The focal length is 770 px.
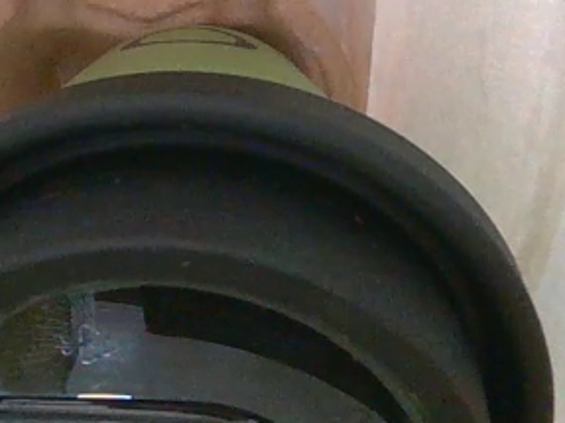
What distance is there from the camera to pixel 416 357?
0.069 metres

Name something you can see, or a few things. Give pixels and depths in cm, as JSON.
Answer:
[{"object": "takeout coffee", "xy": [180, 376], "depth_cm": 7.0}]

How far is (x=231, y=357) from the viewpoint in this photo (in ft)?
0.228

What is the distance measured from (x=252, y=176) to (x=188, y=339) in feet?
0.059

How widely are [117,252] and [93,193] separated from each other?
10mm

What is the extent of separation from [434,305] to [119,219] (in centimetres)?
3.2

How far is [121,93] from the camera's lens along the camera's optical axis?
76 millimetres

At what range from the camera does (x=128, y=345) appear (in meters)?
0.069

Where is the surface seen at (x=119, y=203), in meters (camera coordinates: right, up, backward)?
(-0.015, 0.001, -0.070)

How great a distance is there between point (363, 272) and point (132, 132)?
0.087 feet

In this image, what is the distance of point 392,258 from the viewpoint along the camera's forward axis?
78 mm

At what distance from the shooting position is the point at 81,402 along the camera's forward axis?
0.070 meters

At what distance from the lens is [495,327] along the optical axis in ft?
0.292

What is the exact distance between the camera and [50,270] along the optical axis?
0.064m

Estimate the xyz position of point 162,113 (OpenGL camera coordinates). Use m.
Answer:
(-0.012, 0.010, -0.076)
